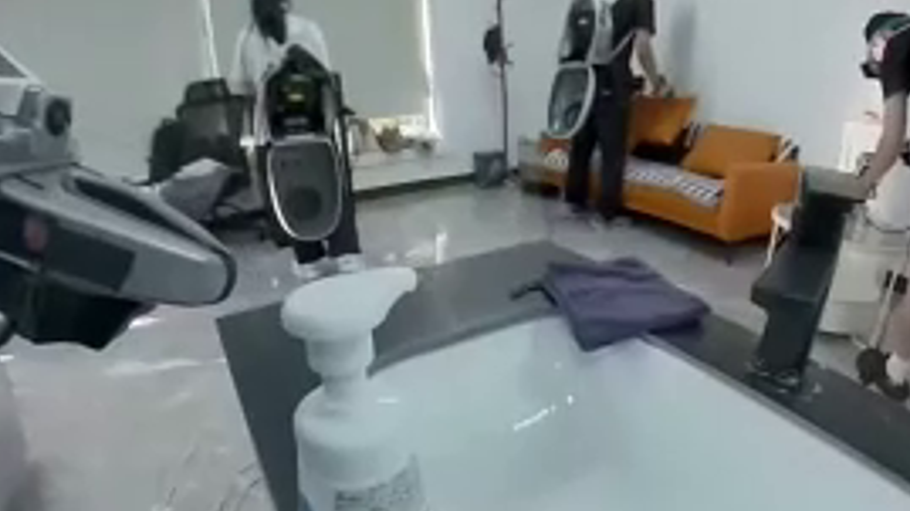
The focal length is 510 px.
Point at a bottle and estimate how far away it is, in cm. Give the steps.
Pixel: (350, 441)
Edge pixels: (294, 429), (399, 420)
Span in the image = √((399 − 294)² + (429 − 420)²) = 105 px
Actual span ≈ 4.1 cm
Distance from the camera = focal length × actual span / span in the image = 510 × 4.1 / 105 = 19.9 cm
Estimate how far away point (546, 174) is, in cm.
368.4
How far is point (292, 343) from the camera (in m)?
0.512
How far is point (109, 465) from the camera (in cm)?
143.1
